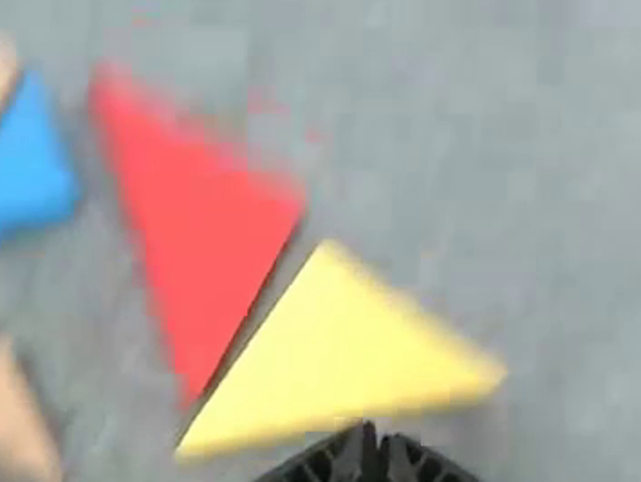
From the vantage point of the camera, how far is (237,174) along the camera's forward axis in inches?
9.62

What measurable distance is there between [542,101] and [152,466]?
198 millimetres

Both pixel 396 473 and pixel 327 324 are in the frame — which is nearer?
pixel 396 473

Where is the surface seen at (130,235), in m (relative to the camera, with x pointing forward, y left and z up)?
(0.232, 0.051, 0.001)

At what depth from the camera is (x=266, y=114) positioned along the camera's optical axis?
264 mm

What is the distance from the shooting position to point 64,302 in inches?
8.59

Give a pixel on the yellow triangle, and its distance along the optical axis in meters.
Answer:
(334, 352), 0.226 meters

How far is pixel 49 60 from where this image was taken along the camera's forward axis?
246 mm

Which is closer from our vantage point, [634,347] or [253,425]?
[253,425]

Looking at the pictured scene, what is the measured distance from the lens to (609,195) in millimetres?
302

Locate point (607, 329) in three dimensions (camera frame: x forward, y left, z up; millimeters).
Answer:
(273, -100, -30)

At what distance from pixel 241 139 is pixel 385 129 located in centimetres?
5.1

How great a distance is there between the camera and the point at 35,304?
0.216 m

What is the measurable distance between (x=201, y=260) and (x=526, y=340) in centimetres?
10.7

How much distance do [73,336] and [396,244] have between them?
9.9 centimetres

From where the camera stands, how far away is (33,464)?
19.6 cm

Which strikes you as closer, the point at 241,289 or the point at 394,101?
the point at 241,289

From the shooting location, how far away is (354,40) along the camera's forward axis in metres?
0.291
